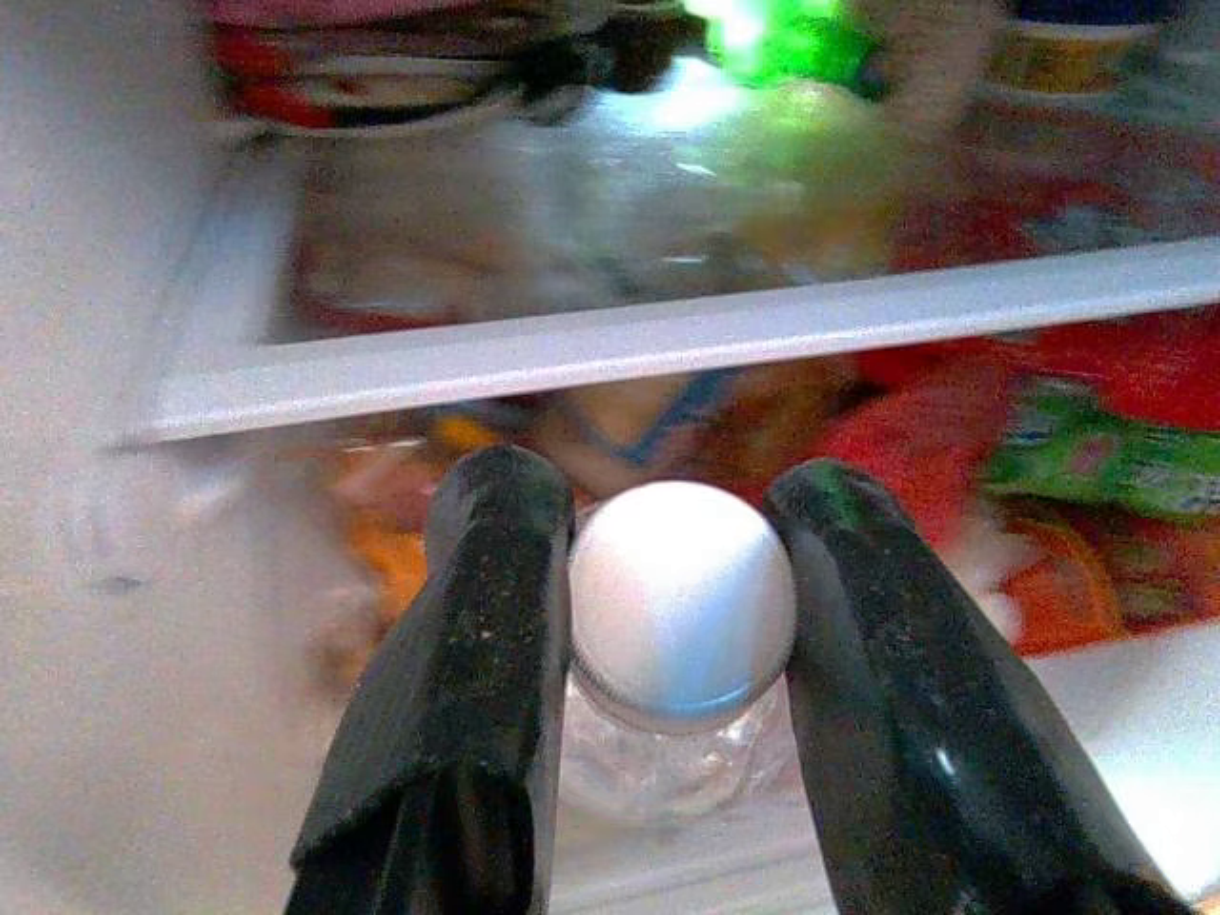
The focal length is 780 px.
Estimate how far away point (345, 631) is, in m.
0.348
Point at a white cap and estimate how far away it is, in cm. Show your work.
Pixel: (683, 599)
Edges: (682, 483), (682, 732)
Size in the image = 732 − 483 = 249 px
Real size ≈ 2.8 cm
Distance = focal length × real size / size in the image = 780 × 2.8 / 249 = 8.8 cm
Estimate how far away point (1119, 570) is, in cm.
44.0
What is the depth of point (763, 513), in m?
0.098
